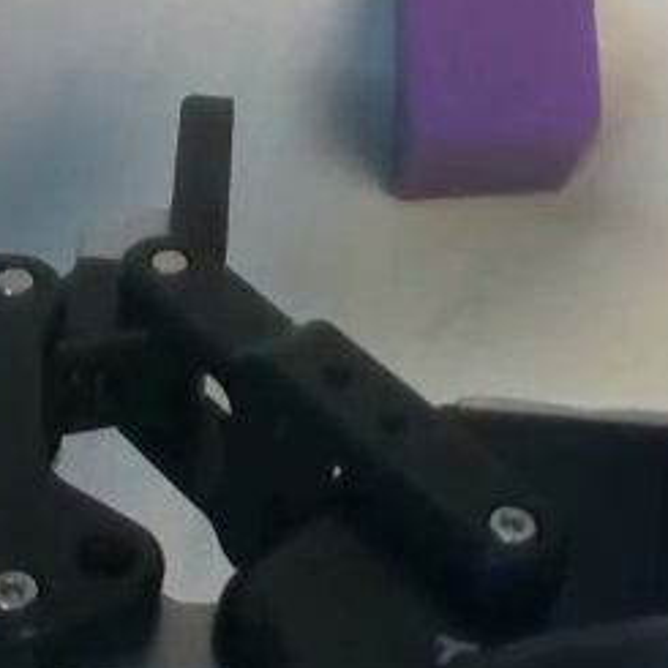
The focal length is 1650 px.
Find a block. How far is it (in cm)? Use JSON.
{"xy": [492, 28], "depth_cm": 24.8}
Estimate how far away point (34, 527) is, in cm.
14.7
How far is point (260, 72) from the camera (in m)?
0.271
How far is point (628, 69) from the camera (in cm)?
27.4
